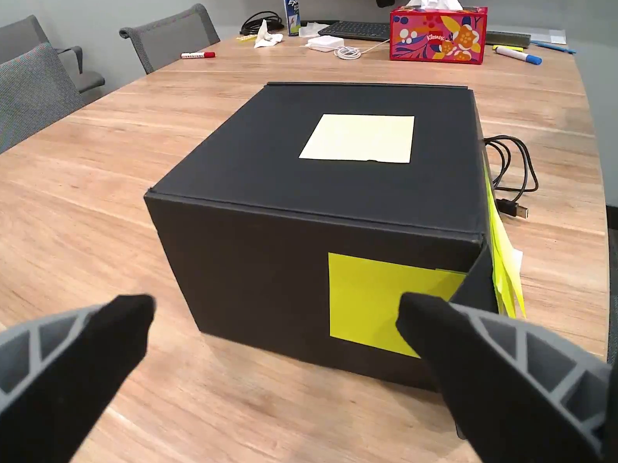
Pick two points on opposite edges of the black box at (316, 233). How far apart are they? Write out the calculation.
True span ≈ 20.7 cm
Opposite edges: (157, 231), (489, 237)
Apparent span = √((489 - 157)² + (237 - 231)²) = 332 px
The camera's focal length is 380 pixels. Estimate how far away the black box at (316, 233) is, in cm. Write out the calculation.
Distance = focal length · true span / apparent span = 380 · 20.7 / 332 = 23.7 cm
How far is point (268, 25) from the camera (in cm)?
150.7
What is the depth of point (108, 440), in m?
0.263
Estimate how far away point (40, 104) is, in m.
0.921
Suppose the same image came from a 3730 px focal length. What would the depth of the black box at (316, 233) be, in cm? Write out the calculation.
Distance = focal length · true span / apparent span = 3730 · 20.7 / 332 = 232.6 cm
